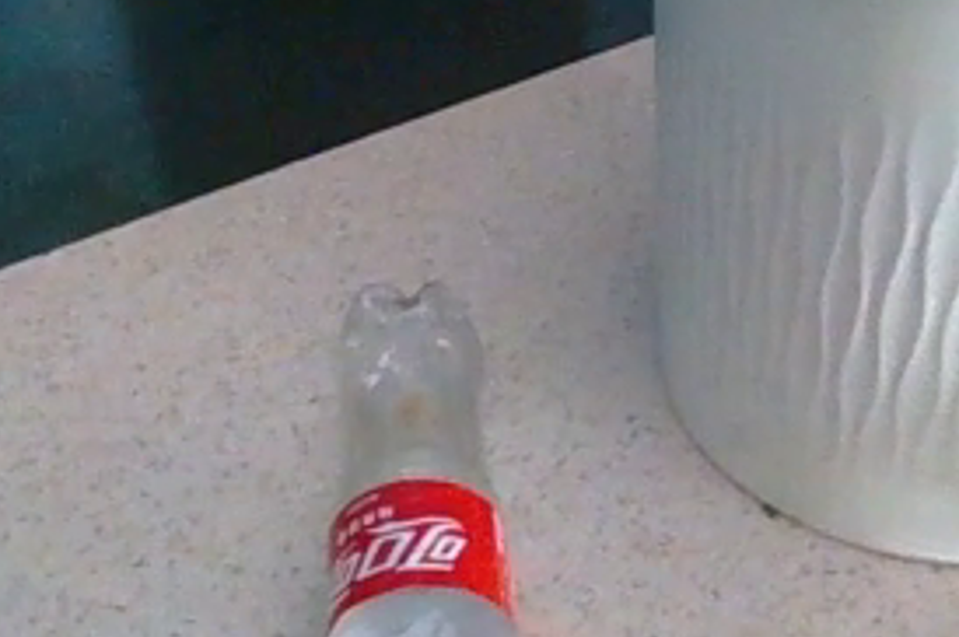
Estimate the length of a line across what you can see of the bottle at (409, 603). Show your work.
Real span ≈ 5.6 cm
Endpoints: (334, 603), (512, 603)
Apparent span = 512 − 334 = 178 px
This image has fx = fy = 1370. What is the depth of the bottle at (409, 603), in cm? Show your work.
Depth = focal length × real span ÷ apparent span = 1370 × 5.6 ÷ 178 = 43.1 cm
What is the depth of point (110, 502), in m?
0.532
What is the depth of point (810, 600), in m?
0.494
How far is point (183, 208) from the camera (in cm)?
69.7
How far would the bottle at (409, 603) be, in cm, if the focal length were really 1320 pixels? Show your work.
Depth = focal length × real span ÷ apparent span = 1320 × 5.6 ÷ 178 = 41.5 cm
